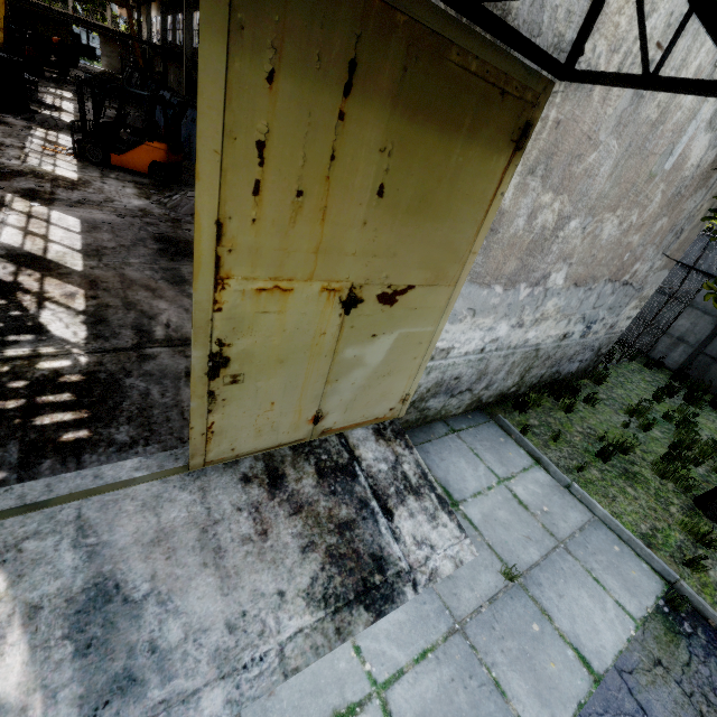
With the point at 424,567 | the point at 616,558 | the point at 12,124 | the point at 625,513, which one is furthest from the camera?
the point at 12,124

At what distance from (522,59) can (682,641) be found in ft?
19.8

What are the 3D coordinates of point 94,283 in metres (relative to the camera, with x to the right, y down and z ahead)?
(-4.31, -1.22, 5.86)

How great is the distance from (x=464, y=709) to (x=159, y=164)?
14.3 meters

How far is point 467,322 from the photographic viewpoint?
4.65m

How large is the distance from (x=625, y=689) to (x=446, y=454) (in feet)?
9.46

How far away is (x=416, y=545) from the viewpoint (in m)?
3.95

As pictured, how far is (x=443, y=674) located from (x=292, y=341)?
3195 mm

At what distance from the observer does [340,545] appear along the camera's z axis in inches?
144

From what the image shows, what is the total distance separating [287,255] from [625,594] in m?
5.36

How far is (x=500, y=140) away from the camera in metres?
3.15

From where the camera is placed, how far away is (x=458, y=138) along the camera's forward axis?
291cm

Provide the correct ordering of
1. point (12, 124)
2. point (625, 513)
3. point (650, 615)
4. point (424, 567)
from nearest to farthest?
point (424, 567), point (650, 615), point (625, 513), point (12, 124)

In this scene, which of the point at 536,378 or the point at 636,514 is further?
the point at 536,378

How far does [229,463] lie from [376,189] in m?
3.03

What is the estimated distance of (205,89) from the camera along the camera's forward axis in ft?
6.29

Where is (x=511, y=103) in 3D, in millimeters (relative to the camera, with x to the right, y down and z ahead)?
(1271, -2118, 2979)

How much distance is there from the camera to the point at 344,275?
3.13m

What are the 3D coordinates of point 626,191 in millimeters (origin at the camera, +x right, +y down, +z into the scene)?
(3573, -2230, 4773)

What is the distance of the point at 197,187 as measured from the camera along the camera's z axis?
2168mm

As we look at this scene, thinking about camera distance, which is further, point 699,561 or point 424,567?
point 699,561

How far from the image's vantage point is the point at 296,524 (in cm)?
362

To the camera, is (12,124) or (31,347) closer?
(31,347)
